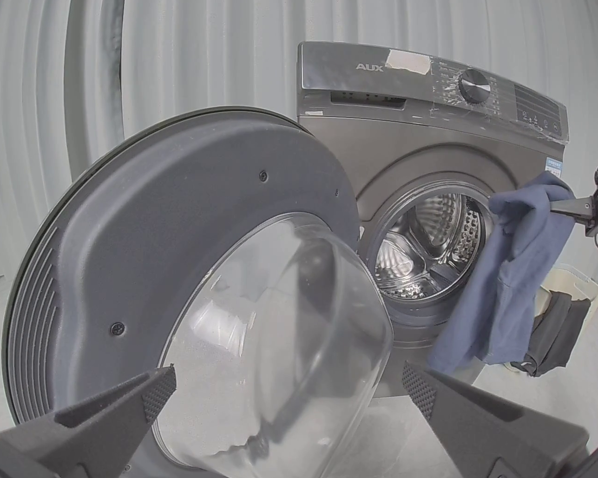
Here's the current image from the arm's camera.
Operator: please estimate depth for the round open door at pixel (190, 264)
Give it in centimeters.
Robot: 12.8 centimeters
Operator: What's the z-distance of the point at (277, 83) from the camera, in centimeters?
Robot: 76.0 centimeters
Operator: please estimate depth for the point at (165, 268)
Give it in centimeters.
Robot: 11.4 centimeters
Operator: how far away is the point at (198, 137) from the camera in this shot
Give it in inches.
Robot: 4.8 inches
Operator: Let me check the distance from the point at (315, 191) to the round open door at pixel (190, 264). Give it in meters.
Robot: 0.141 meters
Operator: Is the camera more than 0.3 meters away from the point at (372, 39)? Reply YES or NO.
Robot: YES
